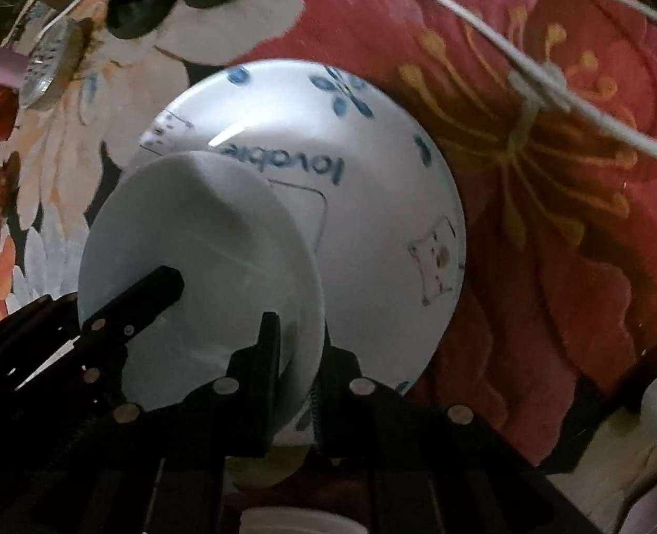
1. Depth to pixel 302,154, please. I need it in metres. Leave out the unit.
0.156
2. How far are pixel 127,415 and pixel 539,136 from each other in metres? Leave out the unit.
0.229
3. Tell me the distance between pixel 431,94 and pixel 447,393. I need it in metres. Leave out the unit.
0.177
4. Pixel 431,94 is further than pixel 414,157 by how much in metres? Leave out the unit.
0.047
